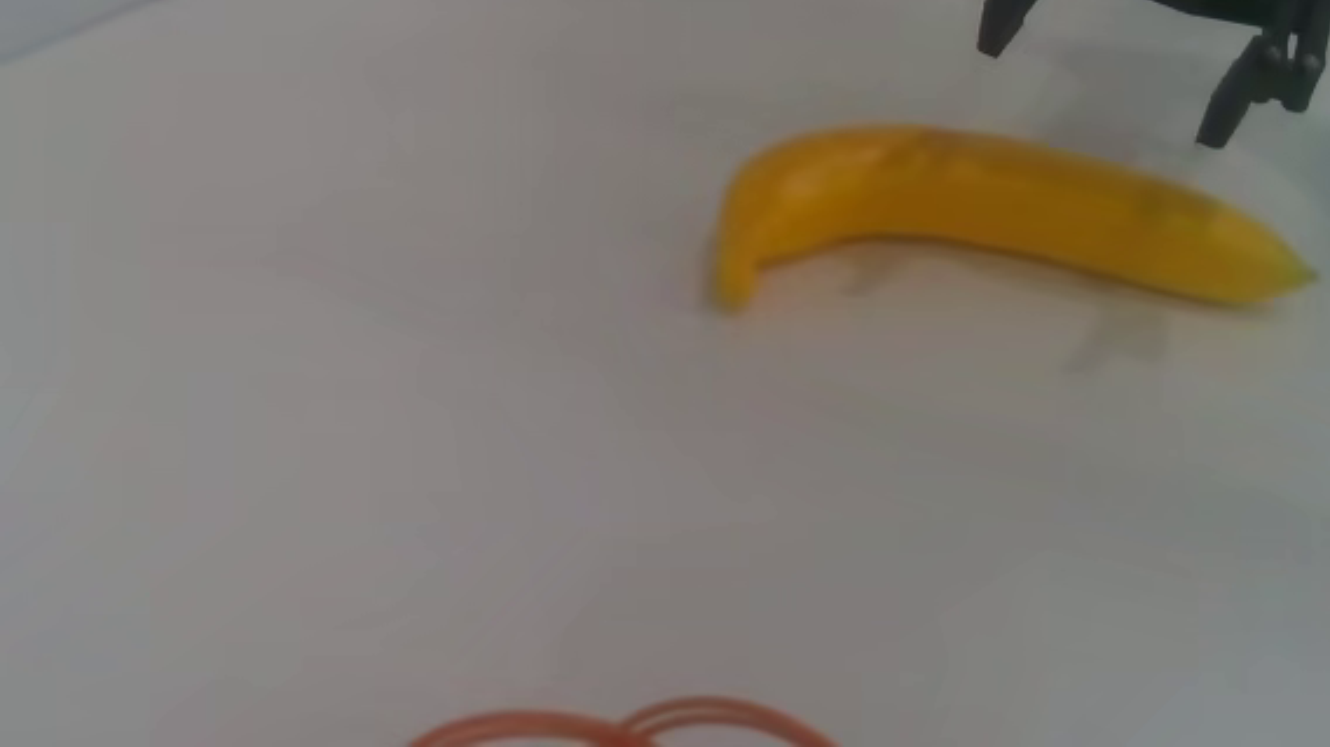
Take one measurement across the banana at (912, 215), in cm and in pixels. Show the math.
True size ≈ 16.9 cm
Edge pixels: (717, 217), (1246, 214)
Size in pixels = √((1246 - 717)² + (217 - 214)²) = 529 px
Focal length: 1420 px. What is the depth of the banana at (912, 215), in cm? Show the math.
Depth = focal length × true size / size in pixels = 1420 × 16.9 / 529 = 45.4 cm
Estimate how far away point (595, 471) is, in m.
0.358
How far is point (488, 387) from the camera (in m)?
0.388
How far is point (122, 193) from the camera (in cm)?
47.4
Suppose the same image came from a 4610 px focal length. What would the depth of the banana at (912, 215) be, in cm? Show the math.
Depth = focal length × true size / size in pixels = 4610 × 16.9 / 529 = 147.3 cm
